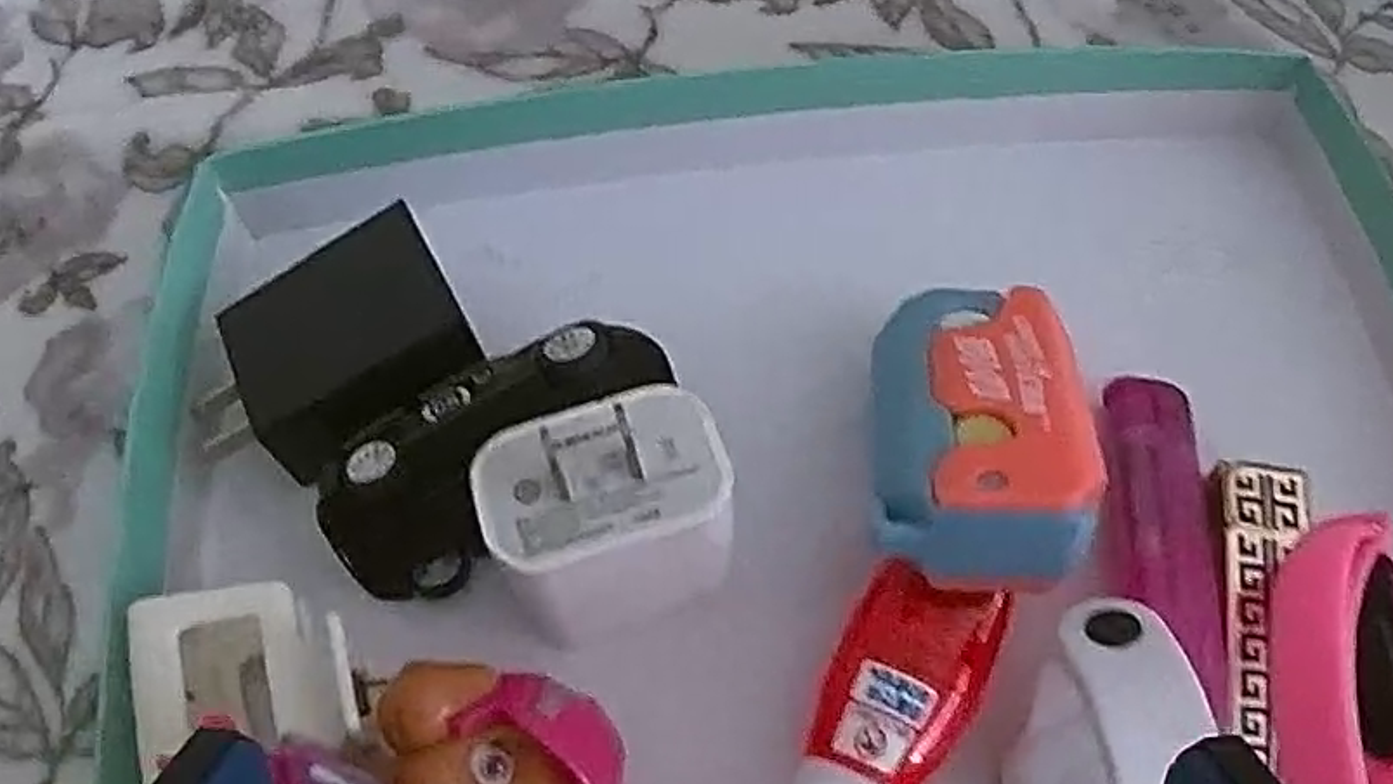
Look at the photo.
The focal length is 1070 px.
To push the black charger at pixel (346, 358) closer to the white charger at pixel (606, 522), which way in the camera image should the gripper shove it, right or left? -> right
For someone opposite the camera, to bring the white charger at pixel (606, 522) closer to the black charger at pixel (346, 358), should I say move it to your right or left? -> right
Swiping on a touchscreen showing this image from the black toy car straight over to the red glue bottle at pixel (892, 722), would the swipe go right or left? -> right
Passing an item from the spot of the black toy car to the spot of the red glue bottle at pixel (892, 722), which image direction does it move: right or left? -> right
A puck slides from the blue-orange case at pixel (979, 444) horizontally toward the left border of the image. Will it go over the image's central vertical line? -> yes
